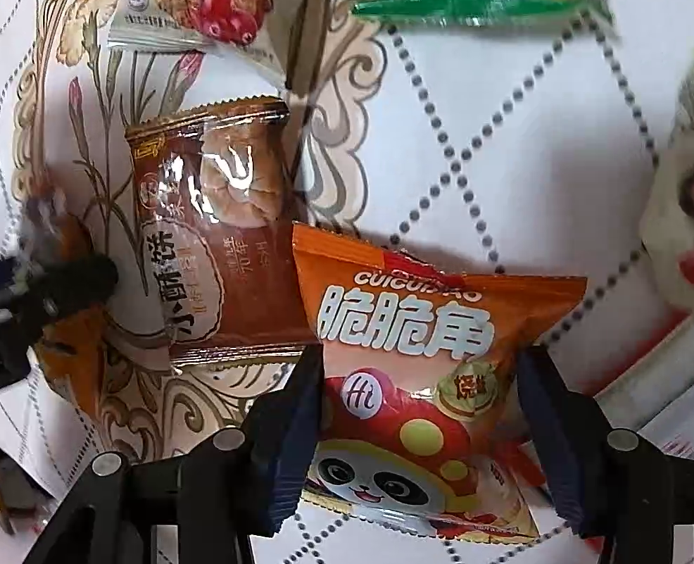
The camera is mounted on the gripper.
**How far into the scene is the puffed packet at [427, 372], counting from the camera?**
Its depth is about 97 mm.

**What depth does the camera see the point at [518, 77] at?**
It's about 108 mm away.

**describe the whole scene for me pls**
Several packaged snacks lie on a white tablecloth with dotted diagonal lines and an ornate floral and scroll design. An orange packet with a cartoon panda sits between two dark gripper fingers, next to a brown packet with a picture of a round pastry. Other items are partly visible around the edges, including a green one at the top and a dark gripper-like part over an orange item on the left.

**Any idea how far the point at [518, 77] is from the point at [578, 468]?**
About 103 mm, straight-line.

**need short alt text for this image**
Gripper fingers around an orange panda snack packet on a patterned tablecloth

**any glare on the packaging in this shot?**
Yes, bright reflections on the shiny wrappers.

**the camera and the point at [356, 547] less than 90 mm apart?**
No.

